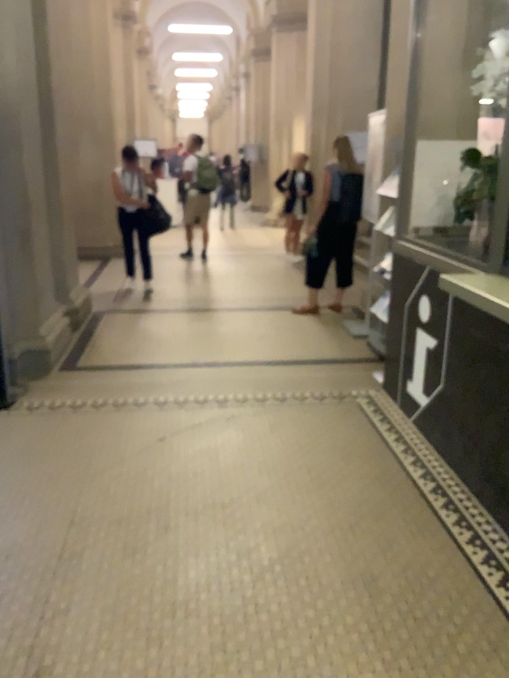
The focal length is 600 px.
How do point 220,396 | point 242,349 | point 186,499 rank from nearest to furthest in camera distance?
point 186,499 → point 220,396 → point 242,349

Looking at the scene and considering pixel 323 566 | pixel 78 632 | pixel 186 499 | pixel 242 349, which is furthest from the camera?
pixel 242 349

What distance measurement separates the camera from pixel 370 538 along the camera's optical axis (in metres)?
2.43

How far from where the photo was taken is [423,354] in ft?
10.9

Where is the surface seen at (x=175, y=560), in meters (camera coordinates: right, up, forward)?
(-0.30, -0.83, 2.28)

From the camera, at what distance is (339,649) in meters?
1.89

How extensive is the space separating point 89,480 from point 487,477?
1795 mm

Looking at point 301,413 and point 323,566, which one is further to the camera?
point 301,413

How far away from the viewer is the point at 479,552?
2345mm

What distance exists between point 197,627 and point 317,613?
398 millimetres

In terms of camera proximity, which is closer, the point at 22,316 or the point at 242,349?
the point at 22,316

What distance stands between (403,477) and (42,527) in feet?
5.36

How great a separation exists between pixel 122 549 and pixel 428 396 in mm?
1789

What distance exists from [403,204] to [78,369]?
266 cm

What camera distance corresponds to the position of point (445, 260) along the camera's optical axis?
2.99 m

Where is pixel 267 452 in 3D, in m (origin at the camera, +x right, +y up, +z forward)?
(0.07, -0.59, 3.14)

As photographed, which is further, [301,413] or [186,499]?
[301,413]

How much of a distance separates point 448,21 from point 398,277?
6.72ft

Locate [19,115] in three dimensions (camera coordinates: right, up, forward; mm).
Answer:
(-1545, 1471, 3932)

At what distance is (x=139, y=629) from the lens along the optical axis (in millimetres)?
1947

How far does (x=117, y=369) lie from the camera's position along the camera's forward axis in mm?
4323

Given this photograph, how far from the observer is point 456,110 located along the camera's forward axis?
4.31m

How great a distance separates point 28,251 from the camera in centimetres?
411
